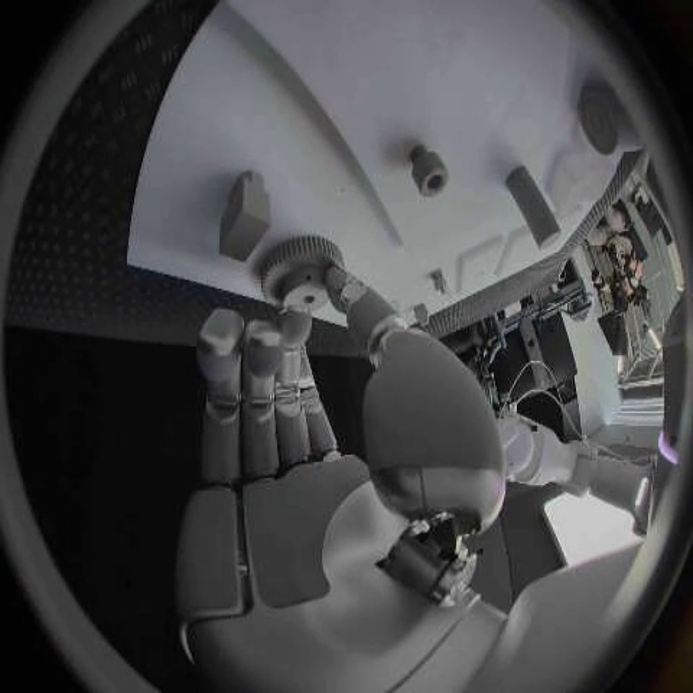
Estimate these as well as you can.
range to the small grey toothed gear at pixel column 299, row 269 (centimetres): 11.2
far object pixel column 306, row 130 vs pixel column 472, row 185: pixel column 472, row 185
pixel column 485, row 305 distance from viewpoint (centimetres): 41.4
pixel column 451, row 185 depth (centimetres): 7.9
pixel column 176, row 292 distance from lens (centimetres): 10.8
